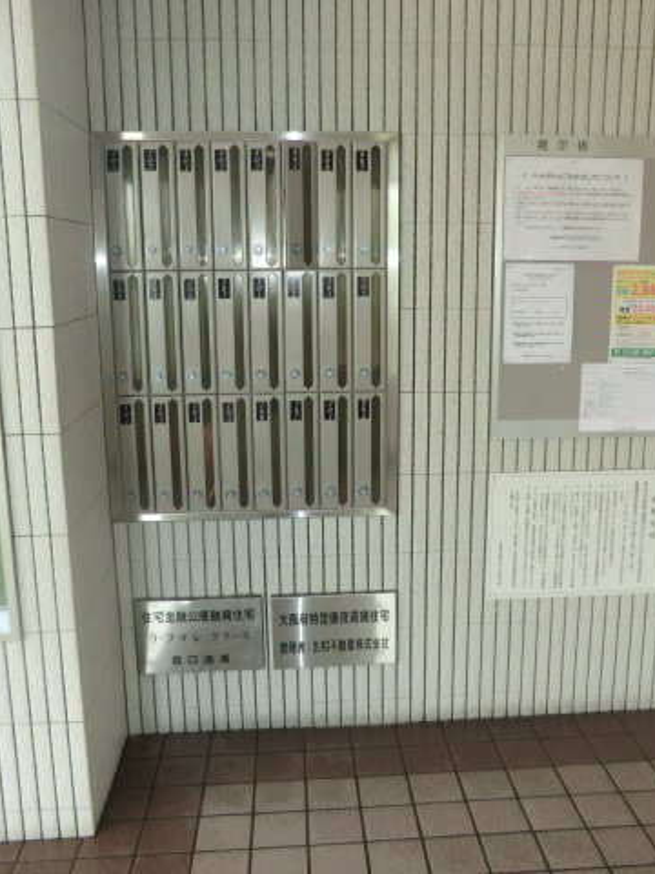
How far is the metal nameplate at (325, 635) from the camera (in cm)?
259.9
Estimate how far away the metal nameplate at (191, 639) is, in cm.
256.6
